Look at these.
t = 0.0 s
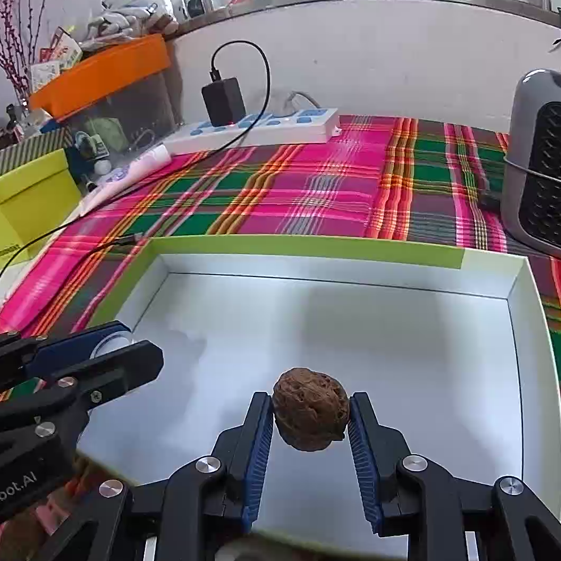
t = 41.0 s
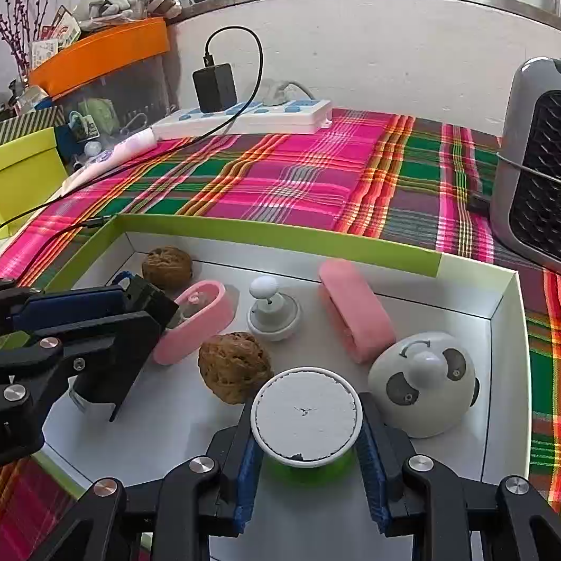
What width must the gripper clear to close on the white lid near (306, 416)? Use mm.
34 millimeters
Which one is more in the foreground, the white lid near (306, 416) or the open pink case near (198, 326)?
the white lid
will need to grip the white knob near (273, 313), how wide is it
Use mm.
23 millimeters
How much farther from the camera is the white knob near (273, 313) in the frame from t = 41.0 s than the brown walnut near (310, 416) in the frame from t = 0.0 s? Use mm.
35 millimeters
